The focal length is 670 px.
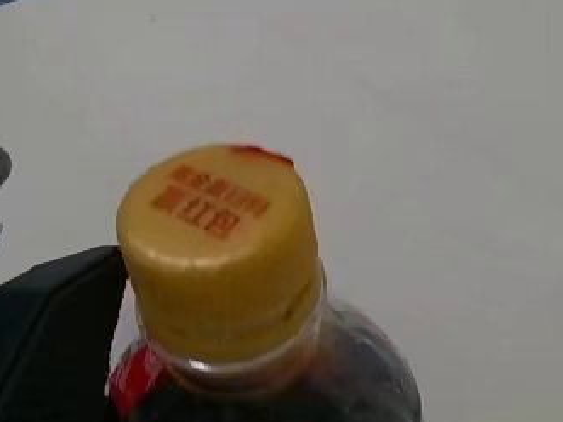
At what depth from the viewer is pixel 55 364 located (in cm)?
7.3

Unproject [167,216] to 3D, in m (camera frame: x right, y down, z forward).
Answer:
(-0.015, 0.001, 0.091)

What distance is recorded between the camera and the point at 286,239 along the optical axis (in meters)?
0.089

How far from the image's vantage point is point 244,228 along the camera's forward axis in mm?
88

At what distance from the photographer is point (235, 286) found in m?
0.087

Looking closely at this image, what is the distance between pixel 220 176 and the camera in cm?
9.6

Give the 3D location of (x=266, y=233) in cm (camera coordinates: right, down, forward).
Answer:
(-0.2, 0.3, 8.8)

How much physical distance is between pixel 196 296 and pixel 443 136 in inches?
12.18

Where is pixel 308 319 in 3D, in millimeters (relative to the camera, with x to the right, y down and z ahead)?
(4, 16, 99)

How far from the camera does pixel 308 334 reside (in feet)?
0.335

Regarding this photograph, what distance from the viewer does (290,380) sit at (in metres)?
0.106

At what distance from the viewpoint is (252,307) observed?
0.089 m

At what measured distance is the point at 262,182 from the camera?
94mm
